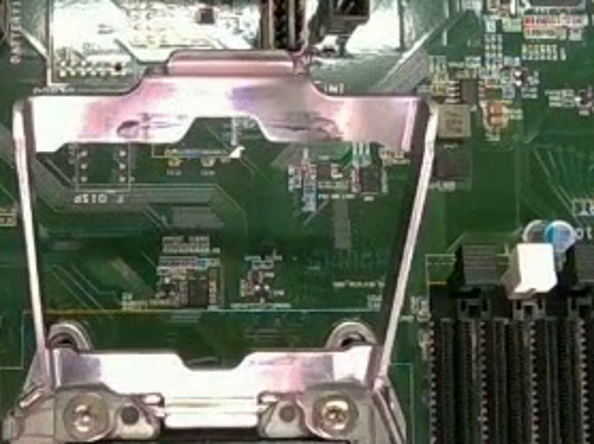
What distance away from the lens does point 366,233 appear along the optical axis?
0.563 feet

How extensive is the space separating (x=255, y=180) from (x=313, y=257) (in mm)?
19

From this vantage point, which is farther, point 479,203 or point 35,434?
point 479,203

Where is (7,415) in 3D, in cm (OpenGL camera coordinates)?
(-5.4, -3.7, -15.4)

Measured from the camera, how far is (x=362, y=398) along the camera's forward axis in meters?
0.164

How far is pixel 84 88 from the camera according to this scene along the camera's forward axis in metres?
0.164

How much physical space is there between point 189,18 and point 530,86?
71 millimetres

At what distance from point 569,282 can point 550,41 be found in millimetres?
52

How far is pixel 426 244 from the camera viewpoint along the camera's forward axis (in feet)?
0.569

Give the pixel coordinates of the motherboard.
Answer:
(174, 272)

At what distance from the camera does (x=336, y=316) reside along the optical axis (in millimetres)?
169

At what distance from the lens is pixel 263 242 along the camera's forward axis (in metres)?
0.168

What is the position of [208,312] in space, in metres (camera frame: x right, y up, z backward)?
(-0.017, -0.018, -0.164)

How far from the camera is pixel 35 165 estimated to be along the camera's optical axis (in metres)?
0.162

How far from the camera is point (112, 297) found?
161mm

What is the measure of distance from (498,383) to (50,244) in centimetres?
9.0
